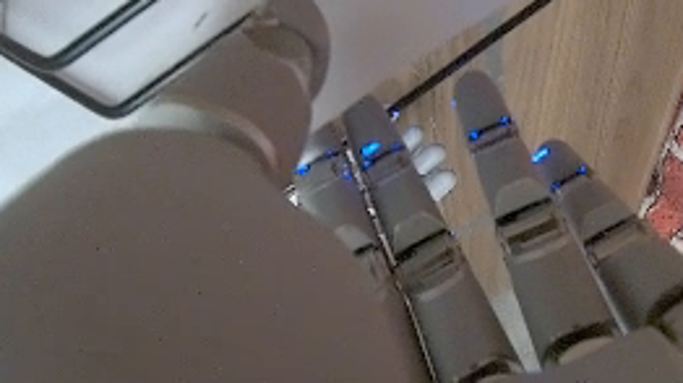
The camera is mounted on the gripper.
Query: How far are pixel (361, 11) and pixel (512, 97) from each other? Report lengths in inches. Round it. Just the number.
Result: 17
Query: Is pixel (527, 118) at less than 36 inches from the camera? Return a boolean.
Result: true
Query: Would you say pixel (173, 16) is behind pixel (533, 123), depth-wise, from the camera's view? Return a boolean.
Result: false
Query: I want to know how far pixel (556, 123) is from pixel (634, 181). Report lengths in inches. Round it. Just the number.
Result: 9
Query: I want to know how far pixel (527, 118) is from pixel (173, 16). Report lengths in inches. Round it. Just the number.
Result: 19
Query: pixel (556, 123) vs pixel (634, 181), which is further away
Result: pixel (634, 181)
